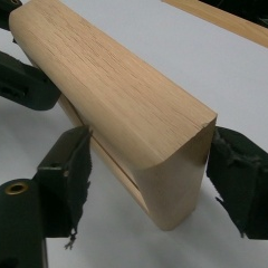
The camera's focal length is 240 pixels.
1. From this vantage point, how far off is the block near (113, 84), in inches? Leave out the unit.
3.5
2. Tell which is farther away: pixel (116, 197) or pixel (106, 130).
pixel (116, 197)
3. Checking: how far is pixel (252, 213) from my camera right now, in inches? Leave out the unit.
2.8
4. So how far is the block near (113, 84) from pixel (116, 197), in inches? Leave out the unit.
4.7
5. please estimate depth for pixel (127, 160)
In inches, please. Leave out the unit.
3.1
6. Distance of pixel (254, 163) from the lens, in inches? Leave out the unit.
2.8
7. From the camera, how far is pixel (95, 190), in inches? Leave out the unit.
7.5
